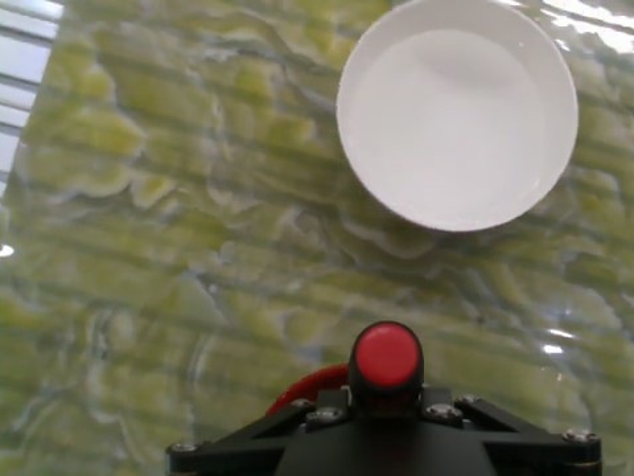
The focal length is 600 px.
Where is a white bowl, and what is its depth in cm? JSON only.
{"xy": [458, 97], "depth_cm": 50.9}
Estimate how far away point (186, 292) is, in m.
0.511
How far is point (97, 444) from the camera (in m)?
0.502
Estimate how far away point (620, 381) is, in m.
0.529
